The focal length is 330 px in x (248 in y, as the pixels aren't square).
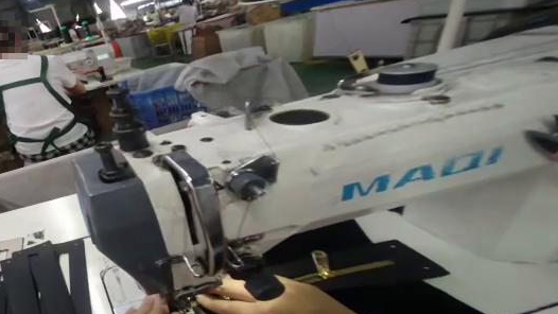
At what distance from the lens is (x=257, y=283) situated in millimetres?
202

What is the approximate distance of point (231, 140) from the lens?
200 millimetres

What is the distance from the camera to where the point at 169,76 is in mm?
1740

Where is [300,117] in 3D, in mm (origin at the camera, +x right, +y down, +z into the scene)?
(11, -31, 228)

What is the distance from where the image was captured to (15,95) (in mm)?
1055

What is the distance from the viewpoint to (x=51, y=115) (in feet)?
3.727

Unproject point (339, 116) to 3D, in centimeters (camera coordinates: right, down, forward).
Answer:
(3.0, -3.0, 22.9)

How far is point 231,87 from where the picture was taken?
1.461 meters

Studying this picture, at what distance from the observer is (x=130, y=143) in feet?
0.605

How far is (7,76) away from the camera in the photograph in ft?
3.433

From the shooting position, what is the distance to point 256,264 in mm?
225
